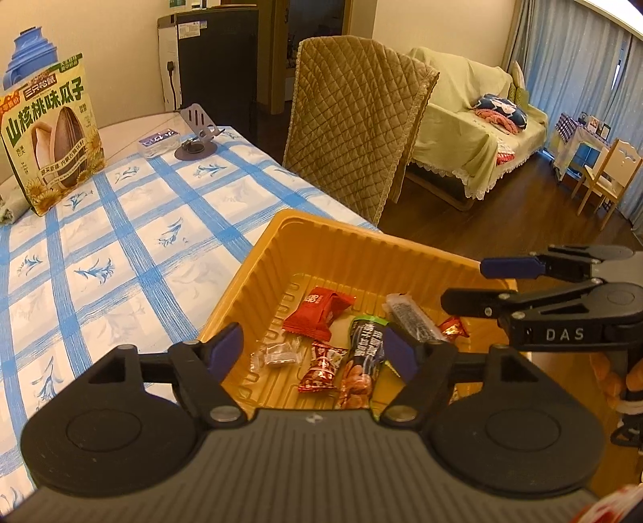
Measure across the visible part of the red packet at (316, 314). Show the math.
Physical size ≈ 5.4 cm
Opposite edges: (303, 336), (333, 289)
Apparent size = sqrt((333 - 303)^2 + (336 - 289)^2) = 56 px
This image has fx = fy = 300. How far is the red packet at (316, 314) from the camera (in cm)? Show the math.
Distance from the camera = focal length * physical size / apparent size = 300 * 5.4 / 56 = 28.9 cm
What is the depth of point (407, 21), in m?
1.531
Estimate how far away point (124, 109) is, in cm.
92.7
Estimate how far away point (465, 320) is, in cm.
31.0
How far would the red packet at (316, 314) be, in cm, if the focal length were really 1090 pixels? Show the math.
Distance from the camera = focal length * physical size / apparent size = 1090 * 5.4 / 56 = 105.1 cm
